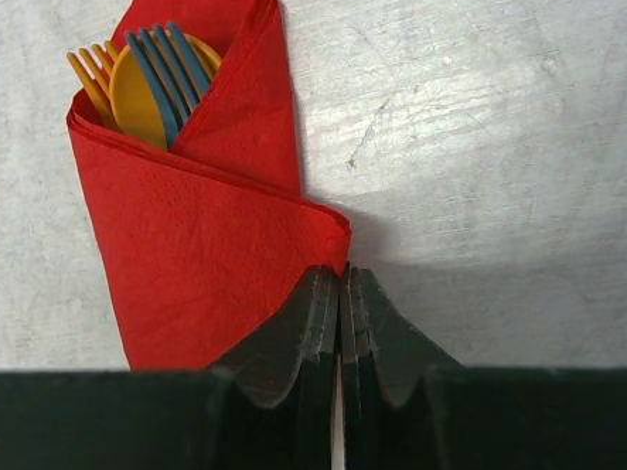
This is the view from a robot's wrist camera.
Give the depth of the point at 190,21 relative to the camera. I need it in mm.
162 millimeters.
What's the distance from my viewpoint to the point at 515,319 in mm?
145 millimeters.
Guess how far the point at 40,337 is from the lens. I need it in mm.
225 millimeters.
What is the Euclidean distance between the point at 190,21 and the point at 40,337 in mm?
139 millimeters.
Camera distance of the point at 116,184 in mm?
167 millimeters.
